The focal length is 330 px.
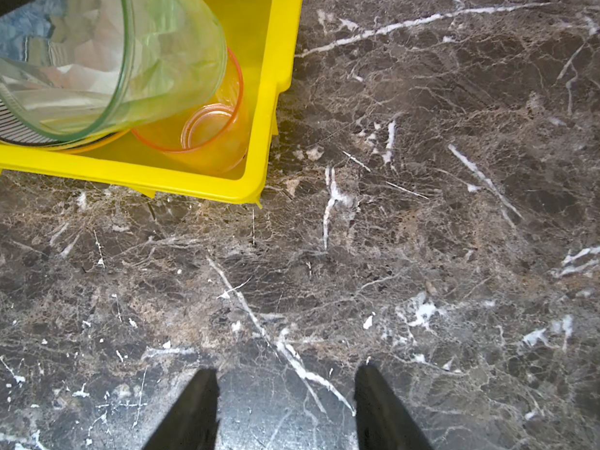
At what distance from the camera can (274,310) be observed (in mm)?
289

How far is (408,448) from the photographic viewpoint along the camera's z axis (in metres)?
0.068

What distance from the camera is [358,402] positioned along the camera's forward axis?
96 millimetres

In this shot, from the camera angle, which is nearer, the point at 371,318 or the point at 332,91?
the point at 371,318

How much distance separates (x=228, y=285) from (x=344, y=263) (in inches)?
4.06

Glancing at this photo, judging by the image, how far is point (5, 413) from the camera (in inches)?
11.07

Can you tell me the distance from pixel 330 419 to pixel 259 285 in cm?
11.6

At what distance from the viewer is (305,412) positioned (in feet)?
0.921

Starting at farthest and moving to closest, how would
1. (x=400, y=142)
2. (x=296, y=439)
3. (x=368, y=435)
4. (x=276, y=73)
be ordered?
1. (x=400, y=142)
2. (x=296, y=439)
3. (x=276, y=73)
4. (x=368, y=435)

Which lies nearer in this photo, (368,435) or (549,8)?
(368,435)

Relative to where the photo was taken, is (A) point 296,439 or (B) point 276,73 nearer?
(B) point 276,73

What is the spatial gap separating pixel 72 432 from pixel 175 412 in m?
0.287

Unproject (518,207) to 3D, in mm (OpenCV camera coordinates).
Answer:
(192, -16, 297)

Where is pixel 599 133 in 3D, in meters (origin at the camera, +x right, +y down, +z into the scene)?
(0.271, -0.079, 0.302)

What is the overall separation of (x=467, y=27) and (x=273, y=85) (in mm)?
232

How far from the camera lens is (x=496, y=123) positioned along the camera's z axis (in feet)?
0.999

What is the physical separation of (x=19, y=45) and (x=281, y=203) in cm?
20.3

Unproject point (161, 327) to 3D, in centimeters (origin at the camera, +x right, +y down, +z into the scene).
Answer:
(-12.1, 8.3, 28.8)

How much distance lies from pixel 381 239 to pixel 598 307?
0.183m

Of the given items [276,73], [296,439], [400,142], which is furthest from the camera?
[400,142]

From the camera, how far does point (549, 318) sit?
287mm

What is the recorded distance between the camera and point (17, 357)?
28.6 cm

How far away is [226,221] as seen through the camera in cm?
29.7
